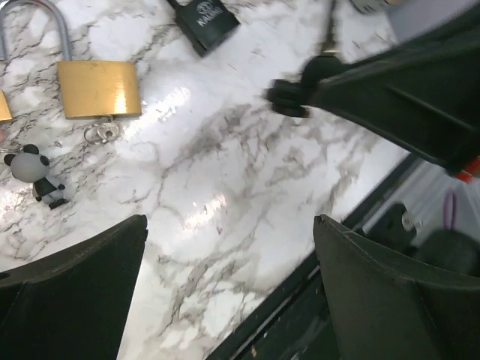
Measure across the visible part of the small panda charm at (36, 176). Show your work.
Real size ≈ 5.4 cm
Edge pixels: (21, 152), (55, 208)
Size in pixels = √((55 - 21)² + (208 - 152)²) = 66 px
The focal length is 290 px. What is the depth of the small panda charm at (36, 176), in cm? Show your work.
Distance = focal length × real size / size in pixels = 290 × 5.4 / 66 = 23.7 cm
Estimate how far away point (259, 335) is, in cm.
36.5
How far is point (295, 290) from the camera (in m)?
0.390
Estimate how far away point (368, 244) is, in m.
0.100
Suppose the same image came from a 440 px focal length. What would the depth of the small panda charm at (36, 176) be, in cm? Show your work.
Distance = focal length × real size / size in pixels = 440 × 5.4 / 66 = 36.0 cm
